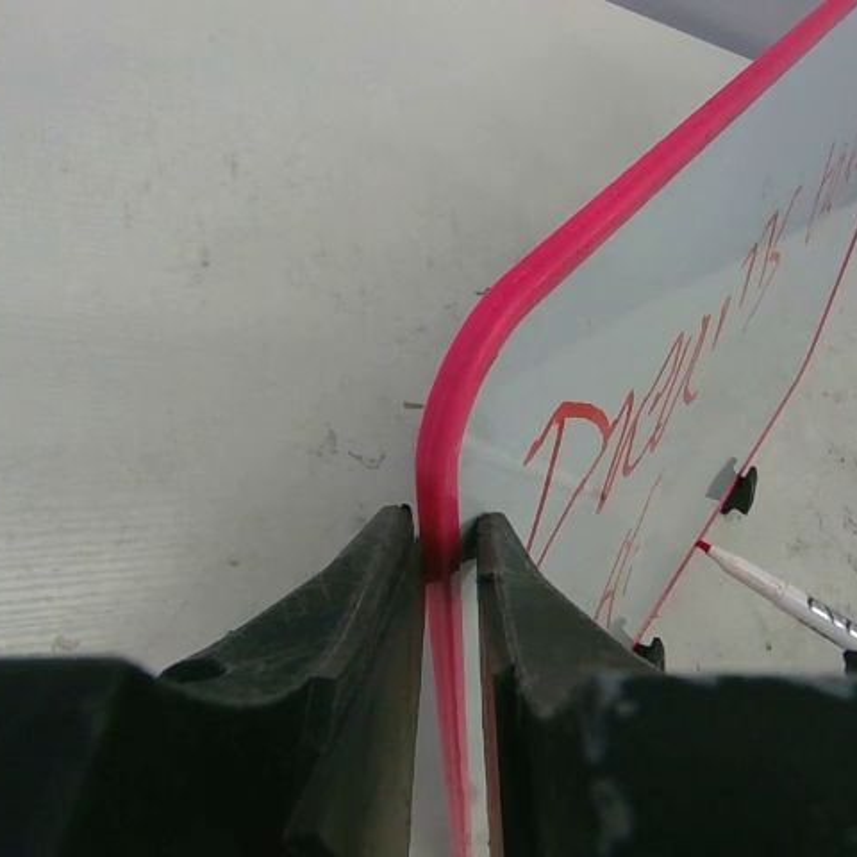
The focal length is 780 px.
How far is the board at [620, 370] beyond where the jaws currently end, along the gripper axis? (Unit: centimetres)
4.5 cm
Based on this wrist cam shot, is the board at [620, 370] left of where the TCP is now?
No
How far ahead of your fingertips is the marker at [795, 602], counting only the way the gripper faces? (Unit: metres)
0.053 m
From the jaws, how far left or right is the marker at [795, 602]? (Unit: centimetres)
Right: 12.4 cm
